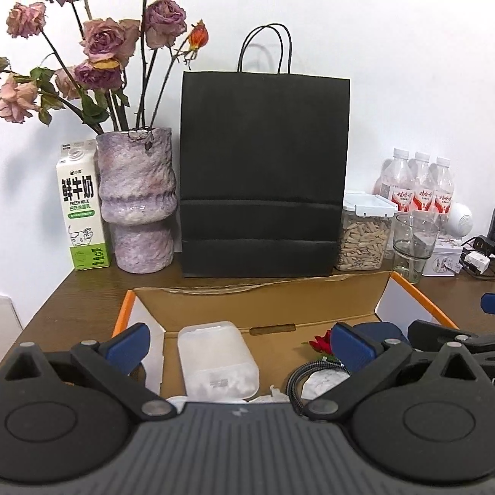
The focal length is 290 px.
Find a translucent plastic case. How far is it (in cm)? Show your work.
Position in the image: (217, 362)
Endpoints: (181, 369), (253, 357)
Apparent size = √((253 - 181)² + (369 - 357)²) = 73 px
Real size ≈ 6.6 cm
Depth = focal length · real size / apparent size = 290 · 6.6 / 73 = 26.2 cm
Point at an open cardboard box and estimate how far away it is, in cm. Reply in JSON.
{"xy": [274, 305], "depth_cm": 33.5}
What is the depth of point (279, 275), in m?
0.479
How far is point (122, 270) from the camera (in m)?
0.488
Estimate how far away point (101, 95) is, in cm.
35.5
